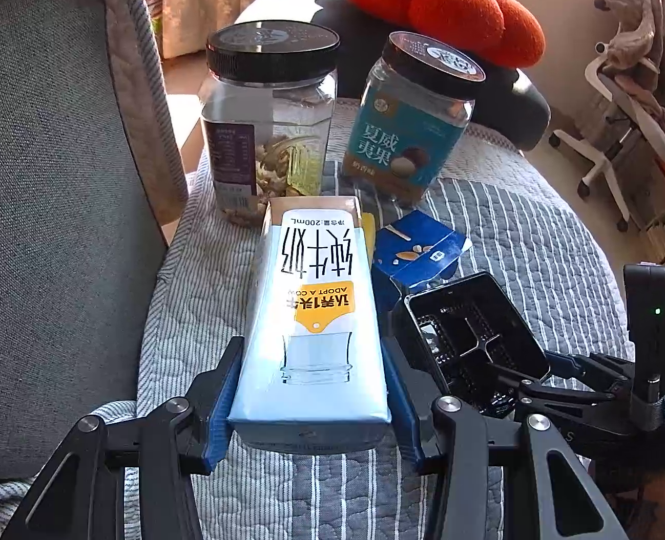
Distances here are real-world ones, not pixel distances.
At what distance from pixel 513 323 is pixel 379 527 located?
184mm

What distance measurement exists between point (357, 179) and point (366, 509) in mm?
287

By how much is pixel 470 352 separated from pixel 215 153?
0.753 ft

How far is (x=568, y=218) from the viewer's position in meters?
0.373

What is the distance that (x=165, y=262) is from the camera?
0.211 meters

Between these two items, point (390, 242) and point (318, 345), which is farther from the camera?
point (390, 242)

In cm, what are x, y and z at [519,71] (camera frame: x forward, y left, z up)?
(41.0, -34.6, 35.4)

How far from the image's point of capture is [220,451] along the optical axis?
71 mm

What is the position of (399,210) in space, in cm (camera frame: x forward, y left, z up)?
(30.0, -6.6, 5.8)

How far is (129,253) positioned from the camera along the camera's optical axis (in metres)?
0.155

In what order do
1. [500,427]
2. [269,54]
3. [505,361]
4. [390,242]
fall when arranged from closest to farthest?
[500,427] → [269,54] → [505,361] → [390,242]

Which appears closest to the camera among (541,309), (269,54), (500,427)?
(500,427)

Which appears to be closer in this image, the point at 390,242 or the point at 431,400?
the point at 431,400

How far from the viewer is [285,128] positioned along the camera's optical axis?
0.184m

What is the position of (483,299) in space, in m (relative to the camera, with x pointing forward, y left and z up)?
(0.234, -0.123, -0.024)

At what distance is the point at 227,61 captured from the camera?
144 millimetres

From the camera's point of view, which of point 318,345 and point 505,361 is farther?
point 505,361

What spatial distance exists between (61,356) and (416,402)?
0.445ft

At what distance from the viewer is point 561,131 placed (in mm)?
1071

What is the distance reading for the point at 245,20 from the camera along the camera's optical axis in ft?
1.047

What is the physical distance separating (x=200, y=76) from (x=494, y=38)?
892mm

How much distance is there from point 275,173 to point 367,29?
296mm

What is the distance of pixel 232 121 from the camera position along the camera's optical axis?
174 millimetres
